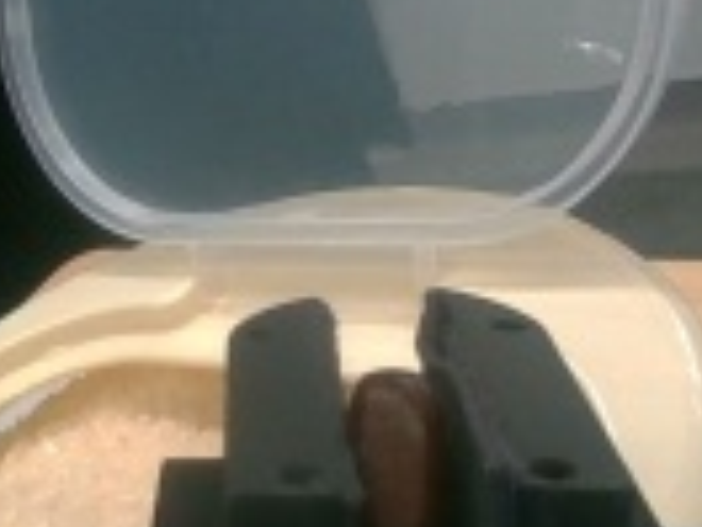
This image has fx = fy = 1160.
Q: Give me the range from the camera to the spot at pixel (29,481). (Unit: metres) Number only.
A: 0.245
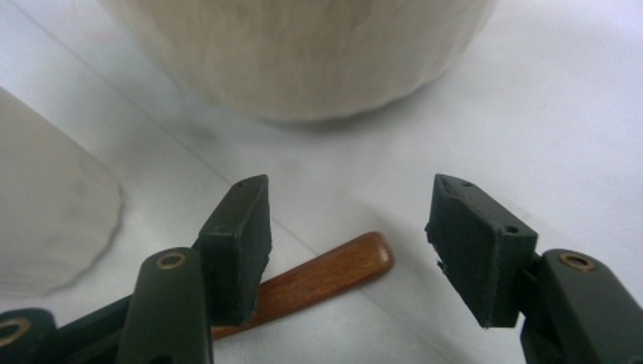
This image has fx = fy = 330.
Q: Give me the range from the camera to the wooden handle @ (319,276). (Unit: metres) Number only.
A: 0.114
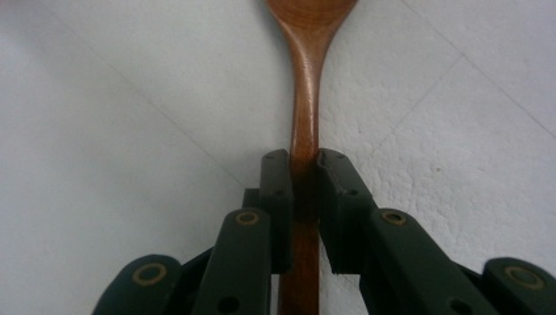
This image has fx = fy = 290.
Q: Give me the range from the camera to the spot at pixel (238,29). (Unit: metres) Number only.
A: 0.107
